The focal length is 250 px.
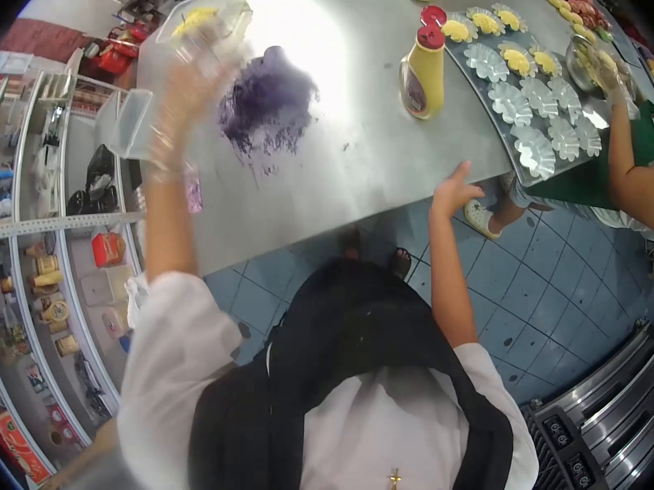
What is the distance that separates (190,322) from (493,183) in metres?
1.48

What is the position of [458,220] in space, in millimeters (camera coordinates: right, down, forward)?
(708, -136, 1219)

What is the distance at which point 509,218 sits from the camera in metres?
1.02

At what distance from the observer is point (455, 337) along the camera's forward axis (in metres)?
0.33

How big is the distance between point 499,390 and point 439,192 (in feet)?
1.12

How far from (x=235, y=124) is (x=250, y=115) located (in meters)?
0.04

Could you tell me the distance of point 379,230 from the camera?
1.29 meters

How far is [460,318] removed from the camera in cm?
34.2

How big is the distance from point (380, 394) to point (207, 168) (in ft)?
1.85

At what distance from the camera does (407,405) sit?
174 mm

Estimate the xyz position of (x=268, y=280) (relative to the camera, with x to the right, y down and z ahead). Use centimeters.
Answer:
(-35.1, 21.2, 147.0)

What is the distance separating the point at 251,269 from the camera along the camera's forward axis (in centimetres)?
149.4

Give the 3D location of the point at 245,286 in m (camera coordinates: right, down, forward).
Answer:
(-0.514, 0.265, 1.526)

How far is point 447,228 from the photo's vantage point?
1.320 feet

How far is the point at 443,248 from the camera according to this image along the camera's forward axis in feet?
1.30

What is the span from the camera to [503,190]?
43.48 inches
